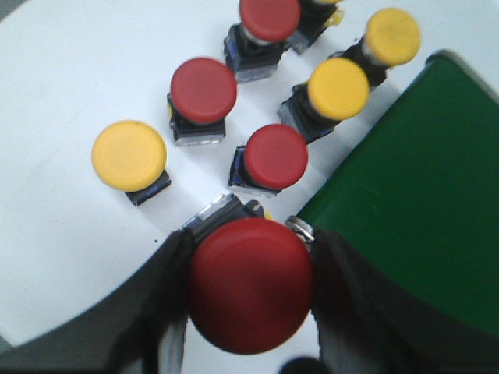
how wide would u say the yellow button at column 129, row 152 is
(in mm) 37mm
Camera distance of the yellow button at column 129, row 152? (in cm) 20.4cm
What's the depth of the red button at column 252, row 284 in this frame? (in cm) 11.1cm
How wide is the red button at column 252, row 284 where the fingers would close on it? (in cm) 3.7cm
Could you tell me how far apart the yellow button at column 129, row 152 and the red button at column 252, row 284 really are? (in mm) 121mm
